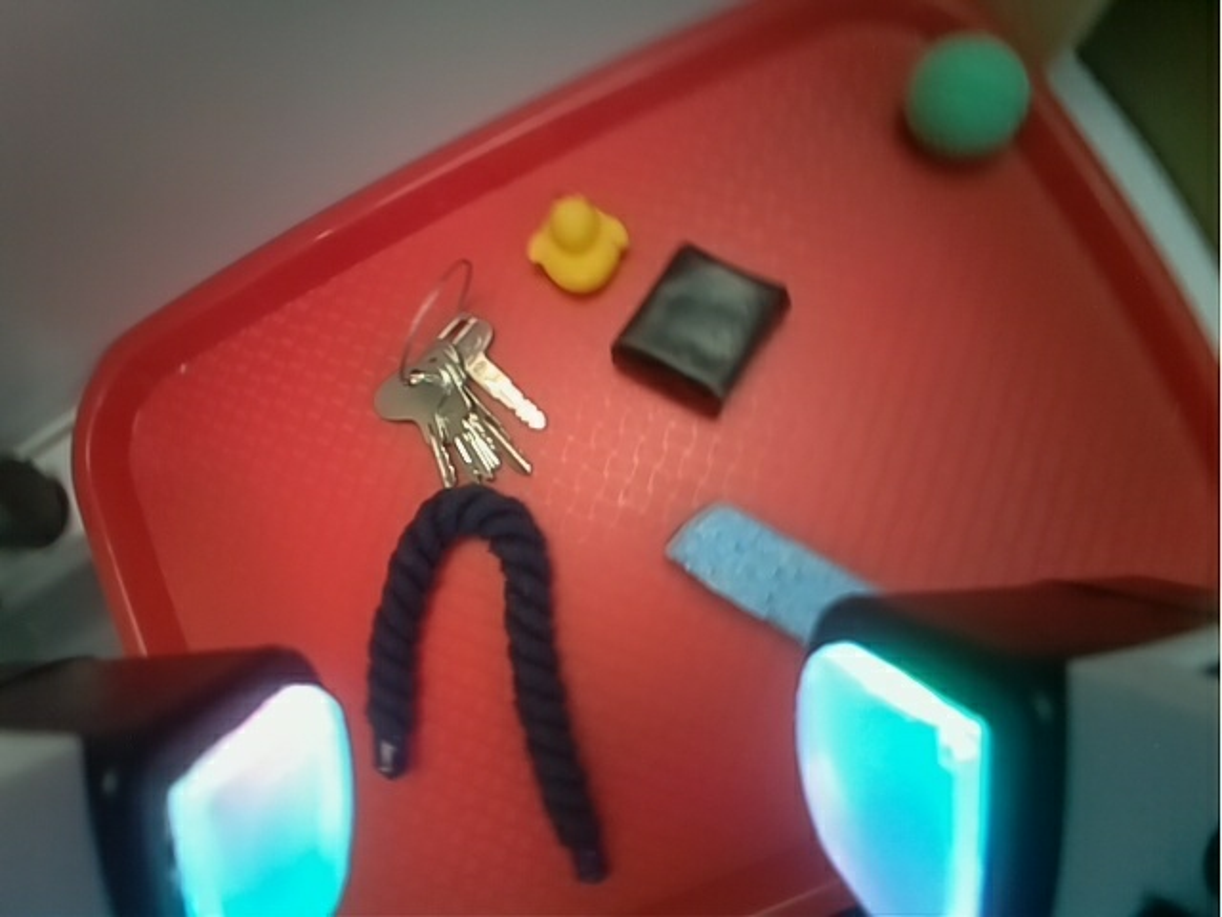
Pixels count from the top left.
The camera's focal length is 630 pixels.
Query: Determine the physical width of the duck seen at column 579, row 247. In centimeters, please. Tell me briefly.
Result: Best guess: 3.0 cm.
